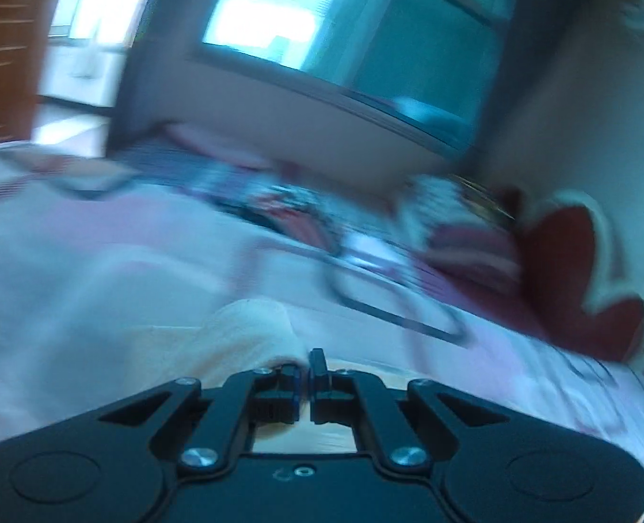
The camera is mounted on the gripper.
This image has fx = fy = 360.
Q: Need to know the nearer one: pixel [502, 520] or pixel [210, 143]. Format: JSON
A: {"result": "pixel [502, 520]"}
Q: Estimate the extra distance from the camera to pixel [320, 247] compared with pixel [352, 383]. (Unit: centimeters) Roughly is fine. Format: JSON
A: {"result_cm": 81}
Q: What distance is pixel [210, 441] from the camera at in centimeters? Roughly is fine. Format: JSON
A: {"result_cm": 6}
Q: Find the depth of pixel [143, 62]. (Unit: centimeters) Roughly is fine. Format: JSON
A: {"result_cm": 144}
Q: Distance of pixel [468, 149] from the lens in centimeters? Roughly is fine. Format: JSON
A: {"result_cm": 184}
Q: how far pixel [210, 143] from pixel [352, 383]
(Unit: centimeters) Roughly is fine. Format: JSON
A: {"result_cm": 166}
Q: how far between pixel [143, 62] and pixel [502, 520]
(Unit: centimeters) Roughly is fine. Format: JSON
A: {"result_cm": 200}
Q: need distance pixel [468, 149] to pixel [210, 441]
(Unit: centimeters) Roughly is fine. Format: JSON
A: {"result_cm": 209}
